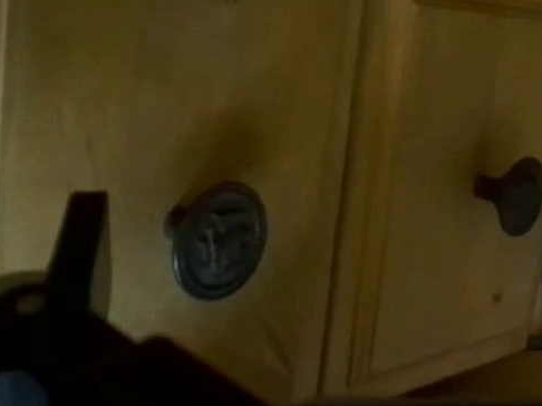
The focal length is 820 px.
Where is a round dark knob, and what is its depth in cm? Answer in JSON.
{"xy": [221, 240], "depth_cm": 21.1}
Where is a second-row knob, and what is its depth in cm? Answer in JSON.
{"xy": [516, 196], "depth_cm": 31.4}
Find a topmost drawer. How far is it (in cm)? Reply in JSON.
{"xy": [151, 61], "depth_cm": 21.0}
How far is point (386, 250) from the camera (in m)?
0.29
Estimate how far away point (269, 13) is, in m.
0.23
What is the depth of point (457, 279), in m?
0.33
